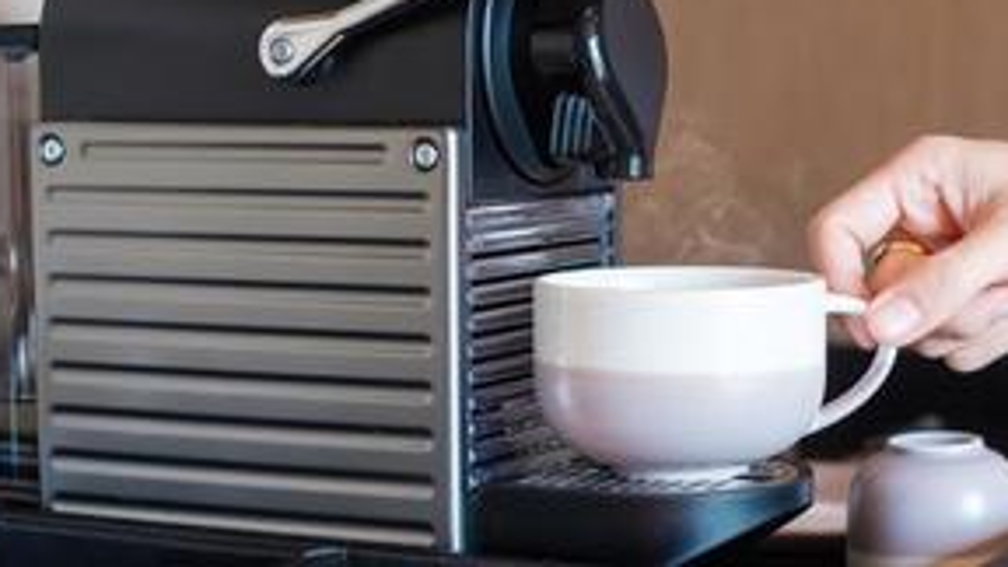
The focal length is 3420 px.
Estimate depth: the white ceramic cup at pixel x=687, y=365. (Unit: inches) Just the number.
43.9

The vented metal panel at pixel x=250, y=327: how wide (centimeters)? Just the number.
15.6

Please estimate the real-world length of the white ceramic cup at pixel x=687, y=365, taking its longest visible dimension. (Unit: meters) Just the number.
0.116

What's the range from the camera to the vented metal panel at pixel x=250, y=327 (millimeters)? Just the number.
1186

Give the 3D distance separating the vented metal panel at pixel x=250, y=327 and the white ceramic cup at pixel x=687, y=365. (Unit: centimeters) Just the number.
16.8

